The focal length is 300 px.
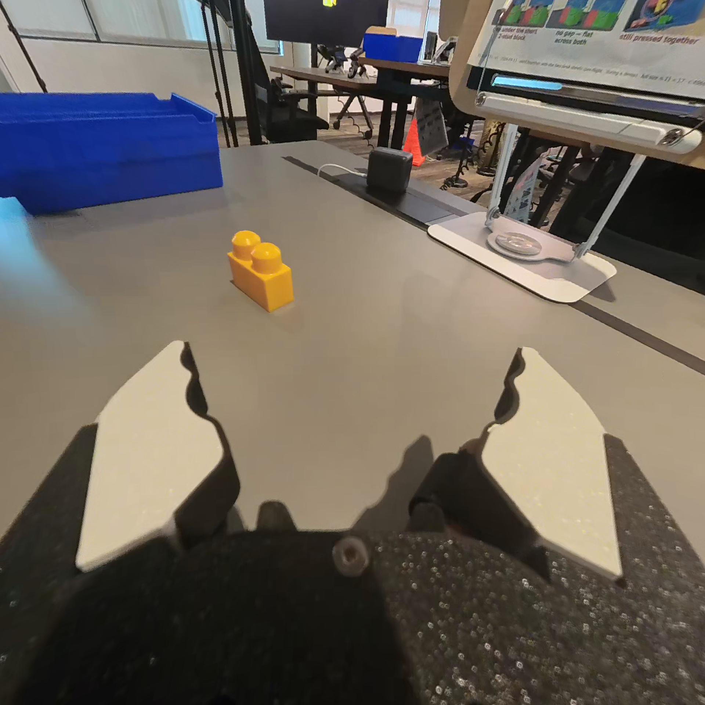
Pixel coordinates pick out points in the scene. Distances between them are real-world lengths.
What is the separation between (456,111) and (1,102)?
123.52 inches

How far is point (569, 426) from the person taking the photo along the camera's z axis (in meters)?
0.080

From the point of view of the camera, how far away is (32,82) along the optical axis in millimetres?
3089

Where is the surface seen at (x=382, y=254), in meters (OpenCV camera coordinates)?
(0.040, -0.130, 0.393)

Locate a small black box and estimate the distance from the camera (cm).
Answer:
(389, 167), 53.4 cm

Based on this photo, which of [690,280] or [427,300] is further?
[690,280]

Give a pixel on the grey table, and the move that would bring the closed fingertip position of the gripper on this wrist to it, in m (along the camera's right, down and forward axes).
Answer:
(381, 362), offset (0.026, 0.018, 0.115)

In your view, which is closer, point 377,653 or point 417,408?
point 377,653

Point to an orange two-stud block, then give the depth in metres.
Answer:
(262, 271), 0.271 metres

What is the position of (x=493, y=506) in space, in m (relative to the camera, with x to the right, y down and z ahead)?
(0.031, 0.034, 0.064)

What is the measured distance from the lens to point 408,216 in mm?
489

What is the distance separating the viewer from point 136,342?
0.256 m

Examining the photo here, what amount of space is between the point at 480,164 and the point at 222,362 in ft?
14.019

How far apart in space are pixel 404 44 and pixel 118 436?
7.796ft

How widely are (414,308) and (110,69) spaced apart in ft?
17.030

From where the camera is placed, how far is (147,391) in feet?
0.289

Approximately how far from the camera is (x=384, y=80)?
1.802 metres

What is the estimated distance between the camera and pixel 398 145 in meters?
2.297

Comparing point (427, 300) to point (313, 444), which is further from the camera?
point (427, 300)

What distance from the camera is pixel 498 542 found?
0.214 ft
